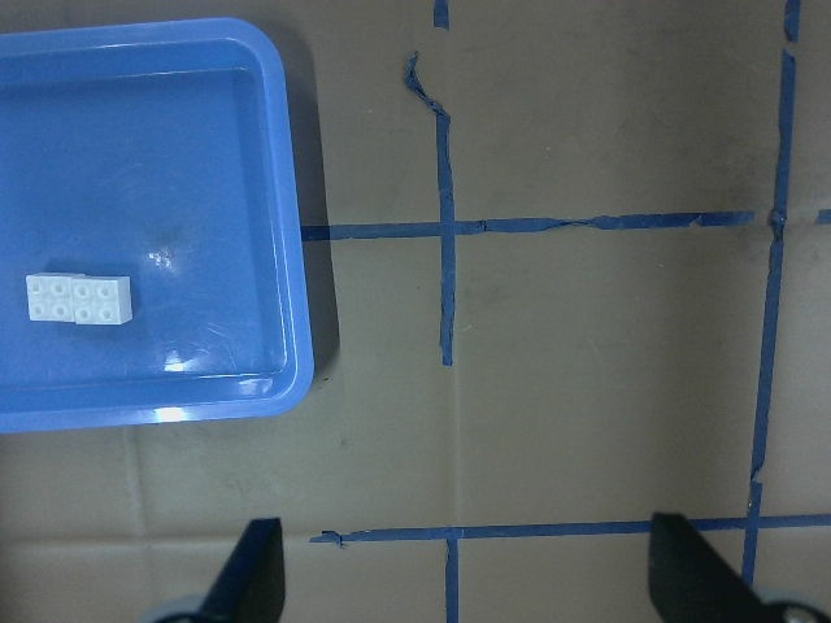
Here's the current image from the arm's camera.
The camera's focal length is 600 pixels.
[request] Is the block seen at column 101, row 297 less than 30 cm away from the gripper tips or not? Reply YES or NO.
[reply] NO
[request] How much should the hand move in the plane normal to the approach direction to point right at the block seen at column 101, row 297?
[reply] 23.3 cm to the left, then 4.4 cm up
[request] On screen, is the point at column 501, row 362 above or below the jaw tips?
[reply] above
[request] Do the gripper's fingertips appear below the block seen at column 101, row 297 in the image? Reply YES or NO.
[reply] YES
